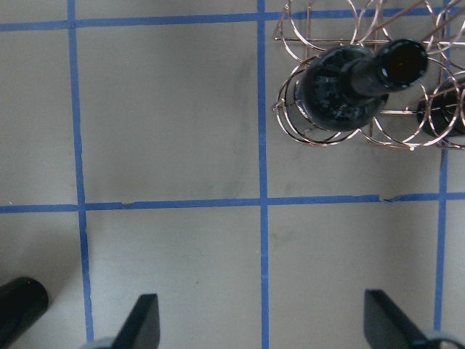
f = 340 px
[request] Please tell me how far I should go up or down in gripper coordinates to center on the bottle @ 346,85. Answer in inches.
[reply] Up: 4.6 in.
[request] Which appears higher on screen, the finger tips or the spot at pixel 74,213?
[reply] The spot at pixel 74,213.
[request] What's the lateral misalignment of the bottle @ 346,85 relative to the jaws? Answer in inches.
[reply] Right: 2.8 in.
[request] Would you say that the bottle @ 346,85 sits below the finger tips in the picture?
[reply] No.
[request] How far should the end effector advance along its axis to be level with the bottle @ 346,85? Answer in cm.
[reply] 9.8 cm.
